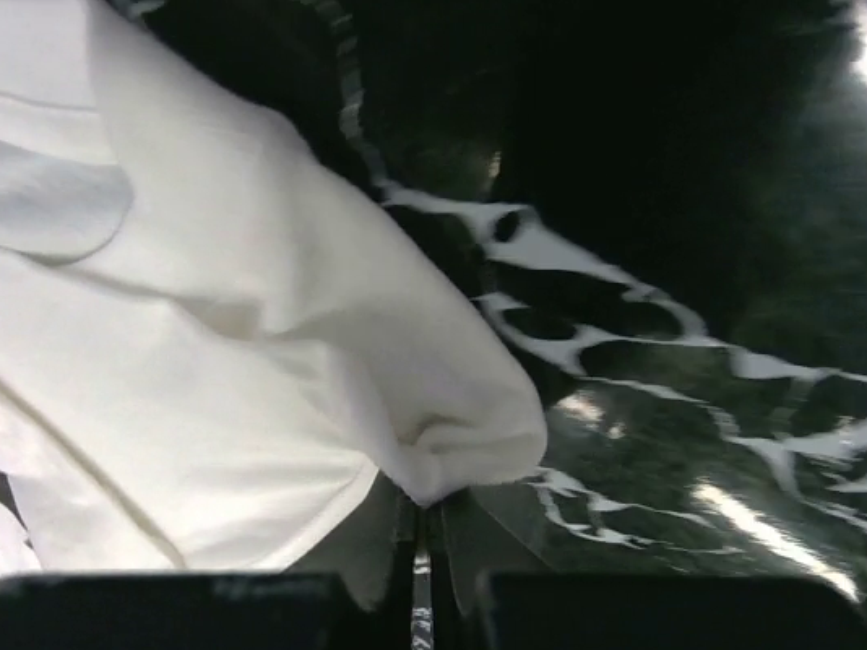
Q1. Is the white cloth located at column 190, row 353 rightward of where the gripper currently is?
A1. no

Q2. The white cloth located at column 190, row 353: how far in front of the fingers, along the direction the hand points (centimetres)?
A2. 1.5

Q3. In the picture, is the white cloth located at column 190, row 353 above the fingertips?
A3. yes

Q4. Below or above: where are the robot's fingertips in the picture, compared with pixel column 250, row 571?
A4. above

